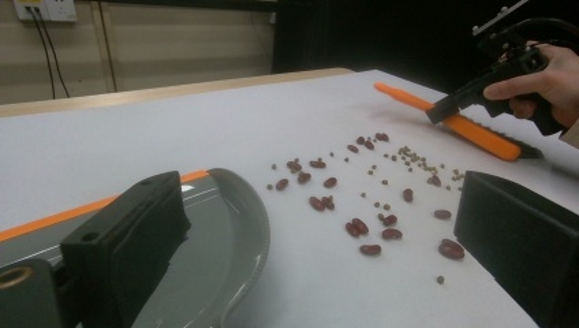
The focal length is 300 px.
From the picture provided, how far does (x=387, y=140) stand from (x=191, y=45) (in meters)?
1.402

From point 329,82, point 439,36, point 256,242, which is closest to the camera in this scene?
point 256,242

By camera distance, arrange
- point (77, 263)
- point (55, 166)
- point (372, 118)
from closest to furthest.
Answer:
point (77, 263)
point (55, 166)
point (372, 118)

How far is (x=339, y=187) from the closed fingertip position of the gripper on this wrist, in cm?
17.2

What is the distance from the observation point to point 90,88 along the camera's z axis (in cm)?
127.5

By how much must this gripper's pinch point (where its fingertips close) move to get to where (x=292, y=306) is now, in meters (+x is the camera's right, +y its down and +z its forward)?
(-0.008, 0.076, 0.059)

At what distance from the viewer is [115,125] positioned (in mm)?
329

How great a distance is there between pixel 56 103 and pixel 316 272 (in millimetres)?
421

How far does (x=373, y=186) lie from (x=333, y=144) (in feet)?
0.282

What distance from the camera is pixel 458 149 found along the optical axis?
15.28 inches

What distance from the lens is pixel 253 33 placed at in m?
1.691

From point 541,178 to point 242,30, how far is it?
5.253 ft

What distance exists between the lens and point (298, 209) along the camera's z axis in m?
0.247

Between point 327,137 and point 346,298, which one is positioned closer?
point 346,298

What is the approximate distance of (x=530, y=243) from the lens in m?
0.068

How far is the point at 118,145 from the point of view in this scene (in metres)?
0.295

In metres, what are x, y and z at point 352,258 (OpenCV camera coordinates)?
(0.045, 0.067, 0.209)

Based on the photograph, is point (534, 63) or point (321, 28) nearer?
point (534, 63)

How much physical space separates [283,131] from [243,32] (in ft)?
4.857

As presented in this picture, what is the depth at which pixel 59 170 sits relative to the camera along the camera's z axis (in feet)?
0.824

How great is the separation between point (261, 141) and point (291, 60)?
141.3 centimetres

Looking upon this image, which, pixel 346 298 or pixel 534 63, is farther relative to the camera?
pixel 534 63

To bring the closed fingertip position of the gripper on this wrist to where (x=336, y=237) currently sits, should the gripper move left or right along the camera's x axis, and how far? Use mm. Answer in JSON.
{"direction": "right", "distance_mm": 26}

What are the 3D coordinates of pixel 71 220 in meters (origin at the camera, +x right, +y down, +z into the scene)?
(-0.146, 0.038, 0.197)

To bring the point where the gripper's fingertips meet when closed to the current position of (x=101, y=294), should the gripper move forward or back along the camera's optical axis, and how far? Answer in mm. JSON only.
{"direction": "back", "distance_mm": 55}

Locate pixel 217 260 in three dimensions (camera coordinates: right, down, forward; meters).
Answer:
(-0.047, 0.062, 0.191)

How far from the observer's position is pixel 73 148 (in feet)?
0.919
